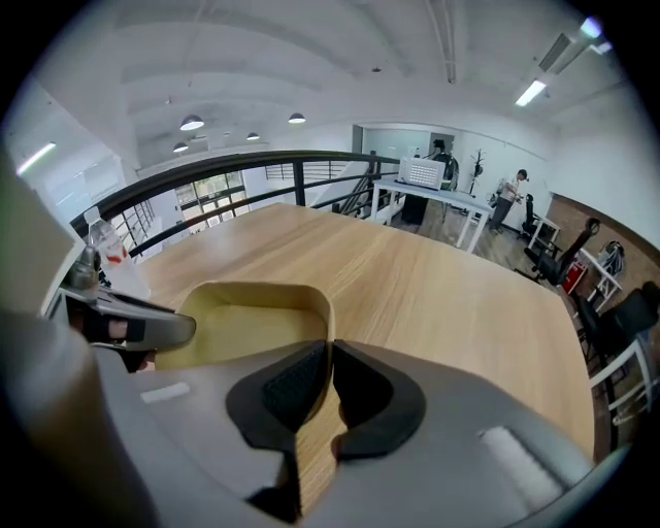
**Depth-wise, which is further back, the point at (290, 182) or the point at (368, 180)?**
That would be the point at (290, 182).

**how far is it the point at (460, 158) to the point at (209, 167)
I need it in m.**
Straight line: 4.58 m.

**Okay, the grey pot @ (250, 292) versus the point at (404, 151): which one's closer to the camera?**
This photo doesn't show any grey pot.

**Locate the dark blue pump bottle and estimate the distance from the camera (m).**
I don't see a dark blue pump bottle.

